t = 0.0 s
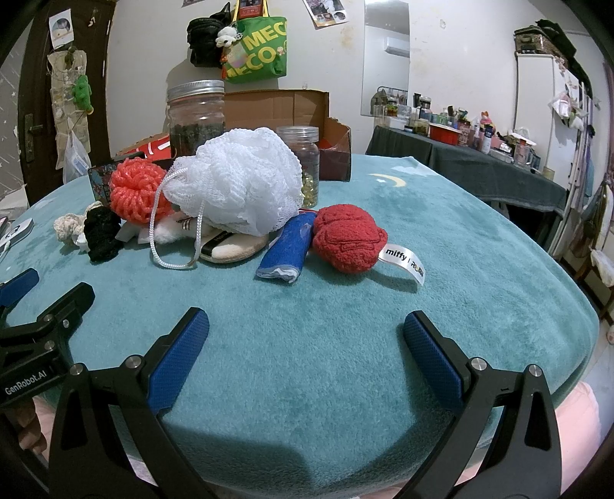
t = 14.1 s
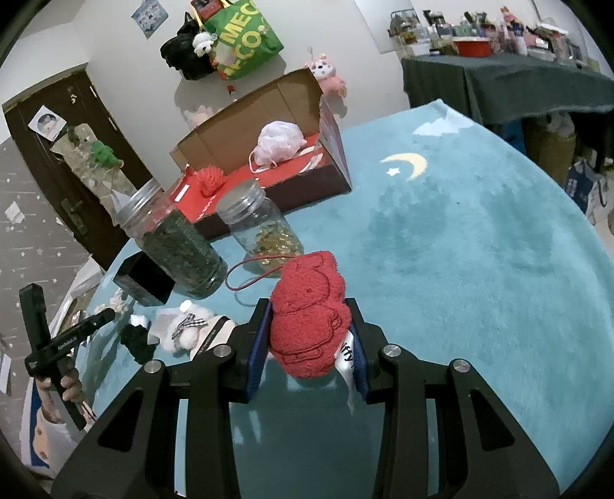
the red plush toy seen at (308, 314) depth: 3.9 inches
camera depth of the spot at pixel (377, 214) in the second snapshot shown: 8.0 inches
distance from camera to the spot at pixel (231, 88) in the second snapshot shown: 41.4 inches
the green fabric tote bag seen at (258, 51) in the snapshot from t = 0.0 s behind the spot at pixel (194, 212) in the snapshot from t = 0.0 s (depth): 27.8 inches
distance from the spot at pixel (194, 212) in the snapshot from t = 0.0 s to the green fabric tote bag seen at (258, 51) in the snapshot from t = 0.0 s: 45.6 inches
